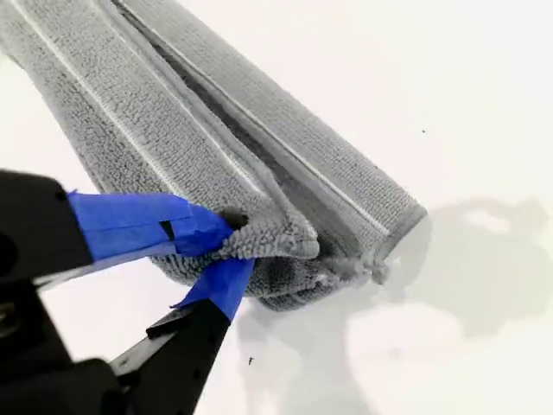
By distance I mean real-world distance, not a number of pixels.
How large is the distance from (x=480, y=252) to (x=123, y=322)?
202 mm

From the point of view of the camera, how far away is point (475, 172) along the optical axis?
16.2 cm

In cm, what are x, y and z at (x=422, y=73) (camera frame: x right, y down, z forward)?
(5.8, -5.5, 16.1)

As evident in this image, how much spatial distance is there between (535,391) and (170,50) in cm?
22.4

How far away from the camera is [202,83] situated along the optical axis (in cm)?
17.6

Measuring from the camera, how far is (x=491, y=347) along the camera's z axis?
0.576 feet

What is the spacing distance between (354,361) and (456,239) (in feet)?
0.273

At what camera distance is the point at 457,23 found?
0.151 m

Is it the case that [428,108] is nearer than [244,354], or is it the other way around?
[428,108]

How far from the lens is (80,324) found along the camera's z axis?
10.10 inches

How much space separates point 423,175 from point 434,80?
1.54 inches

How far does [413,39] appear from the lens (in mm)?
159

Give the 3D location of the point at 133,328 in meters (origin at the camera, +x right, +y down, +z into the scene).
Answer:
(-0.088, 0.073, 0.237)

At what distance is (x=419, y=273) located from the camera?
0.182m

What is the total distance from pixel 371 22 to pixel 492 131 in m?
0.067

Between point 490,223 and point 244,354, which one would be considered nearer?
point 490,223

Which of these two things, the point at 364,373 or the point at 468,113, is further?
the point at 364,373

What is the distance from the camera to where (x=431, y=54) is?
0.158 metres

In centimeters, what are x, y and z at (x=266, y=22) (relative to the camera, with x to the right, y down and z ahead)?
(-0.6, -8.8, 18.6)

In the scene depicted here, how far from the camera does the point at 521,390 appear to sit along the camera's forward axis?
0.573ft

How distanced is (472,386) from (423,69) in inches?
5.75
